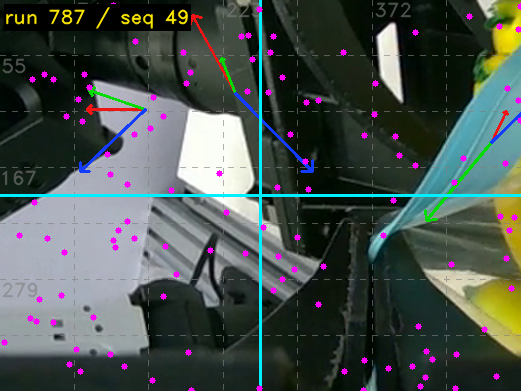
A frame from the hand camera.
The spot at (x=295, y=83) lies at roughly 19.9 centimetres from the camera.
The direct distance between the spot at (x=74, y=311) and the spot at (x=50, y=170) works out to 26.4 centimetres.
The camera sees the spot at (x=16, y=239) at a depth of 84.0 centimetres.
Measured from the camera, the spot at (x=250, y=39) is 19.7 centimetres away.
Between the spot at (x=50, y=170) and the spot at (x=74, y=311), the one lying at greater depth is the spot at (x=74, y=311).
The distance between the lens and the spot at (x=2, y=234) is 83.1 centimetres.
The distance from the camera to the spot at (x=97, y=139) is 28.5 centimetres.
